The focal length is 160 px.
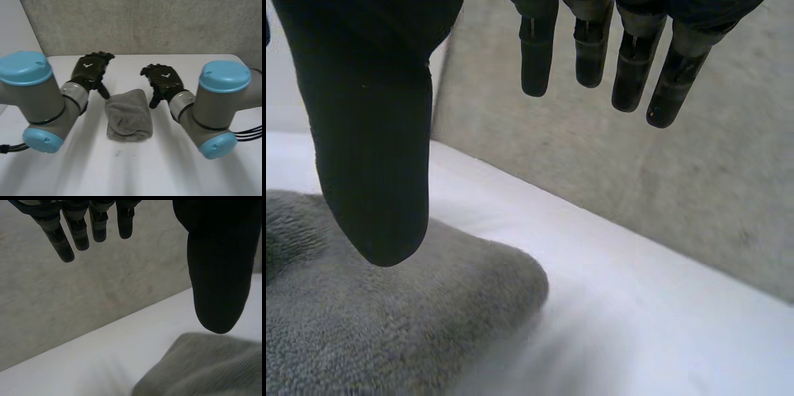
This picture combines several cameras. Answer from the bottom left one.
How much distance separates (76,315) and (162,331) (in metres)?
0.33

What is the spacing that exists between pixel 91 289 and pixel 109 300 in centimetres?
8.5

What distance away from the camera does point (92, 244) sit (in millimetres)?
610

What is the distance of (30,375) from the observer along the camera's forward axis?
45.8 centimetres

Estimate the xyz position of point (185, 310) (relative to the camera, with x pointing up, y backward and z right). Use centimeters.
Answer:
(-4.1, -57.7, 19.4)

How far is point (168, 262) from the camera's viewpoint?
0.76 m

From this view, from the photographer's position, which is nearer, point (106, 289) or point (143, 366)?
point (143, 366)

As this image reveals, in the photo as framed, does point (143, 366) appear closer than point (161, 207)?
Yes

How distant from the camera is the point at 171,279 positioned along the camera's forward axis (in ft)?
2.54

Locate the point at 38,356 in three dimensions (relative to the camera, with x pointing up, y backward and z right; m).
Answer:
(-0.203, -0.562, -0.329)

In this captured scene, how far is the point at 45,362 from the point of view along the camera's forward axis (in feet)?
1.67

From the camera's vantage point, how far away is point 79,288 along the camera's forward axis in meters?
0.61

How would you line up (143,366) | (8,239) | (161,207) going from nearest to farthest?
1. (143,366)
2. (8,239)
3. (161,207)

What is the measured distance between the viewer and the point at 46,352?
0.58 m

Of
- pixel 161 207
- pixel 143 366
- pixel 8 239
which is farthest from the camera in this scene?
pixel 161 207

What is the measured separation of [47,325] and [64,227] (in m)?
0.35

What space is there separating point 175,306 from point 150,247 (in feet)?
0.92

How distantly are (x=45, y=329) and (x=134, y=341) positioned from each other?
1.113 feet

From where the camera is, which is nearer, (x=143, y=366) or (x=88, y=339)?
(x=143, y=366)

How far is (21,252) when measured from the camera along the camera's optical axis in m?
0.52

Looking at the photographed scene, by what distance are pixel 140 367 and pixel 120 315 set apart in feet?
1.15

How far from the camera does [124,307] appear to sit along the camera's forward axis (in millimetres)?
689

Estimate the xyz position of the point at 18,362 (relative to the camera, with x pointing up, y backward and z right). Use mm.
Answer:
(-223, -553, -393)
